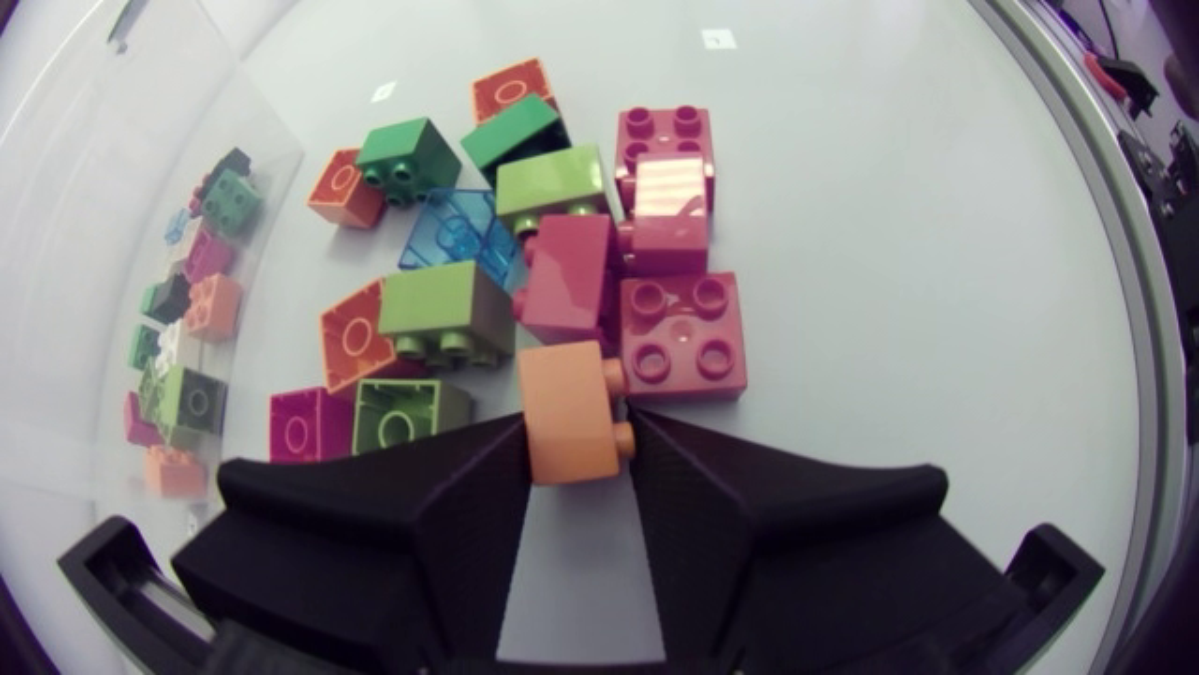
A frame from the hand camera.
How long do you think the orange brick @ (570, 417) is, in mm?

32 mm

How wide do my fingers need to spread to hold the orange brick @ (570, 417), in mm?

21 mm

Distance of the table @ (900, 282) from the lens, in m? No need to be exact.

0.11 m

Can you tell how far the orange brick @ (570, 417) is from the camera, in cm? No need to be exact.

9 cm

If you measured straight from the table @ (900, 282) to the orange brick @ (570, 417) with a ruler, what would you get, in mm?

114 mm

